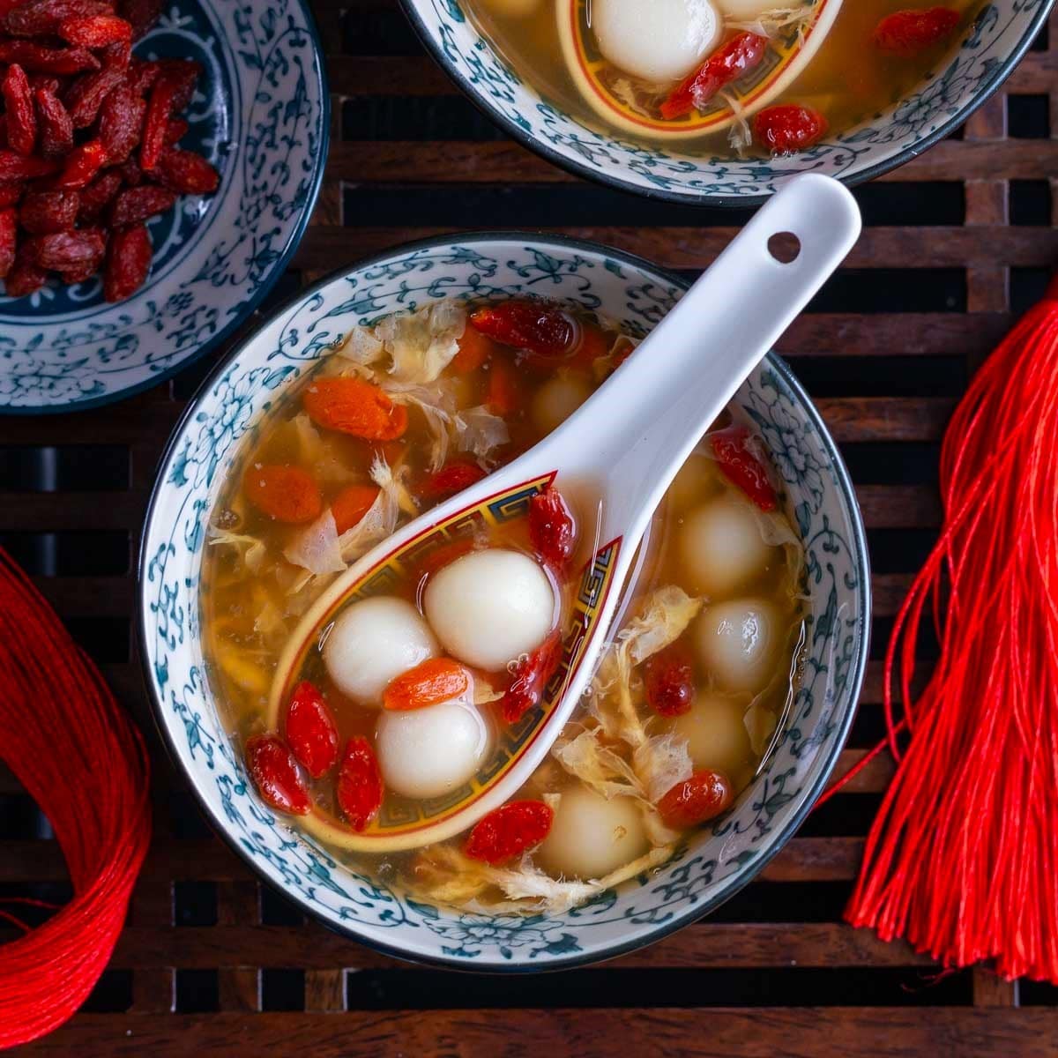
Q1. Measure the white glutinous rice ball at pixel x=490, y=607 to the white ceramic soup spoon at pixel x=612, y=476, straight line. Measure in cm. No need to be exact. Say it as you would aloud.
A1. Three centimetres

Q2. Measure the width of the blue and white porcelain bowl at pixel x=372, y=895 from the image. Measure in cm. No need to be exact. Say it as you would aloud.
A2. Twelve centimetres

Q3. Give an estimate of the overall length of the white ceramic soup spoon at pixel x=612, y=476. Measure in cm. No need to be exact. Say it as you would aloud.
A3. Thirteen centimetres

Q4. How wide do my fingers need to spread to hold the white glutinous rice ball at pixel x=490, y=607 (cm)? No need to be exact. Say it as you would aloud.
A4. Two centimetres

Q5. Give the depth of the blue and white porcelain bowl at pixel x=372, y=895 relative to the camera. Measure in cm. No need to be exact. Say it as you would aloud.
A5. Twenty-nine centimetres

